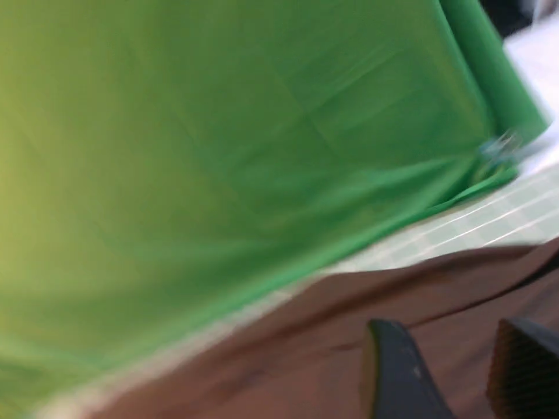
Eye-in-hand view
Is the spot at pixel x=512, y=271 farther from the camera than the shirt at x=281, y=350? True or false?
False.

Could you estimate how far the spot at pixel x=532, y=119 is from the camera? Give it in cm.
Roughly 66.2cm from the viewpoint.

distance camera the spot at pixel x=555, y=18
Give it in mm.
Approximately 1129mm.

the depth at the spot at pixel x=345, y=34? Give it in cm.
Depth: 60.3cm.

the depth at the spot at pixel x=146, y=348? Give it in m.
Somewhere near 0.783m.

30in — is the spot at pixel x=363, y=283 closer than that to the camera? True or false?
True.

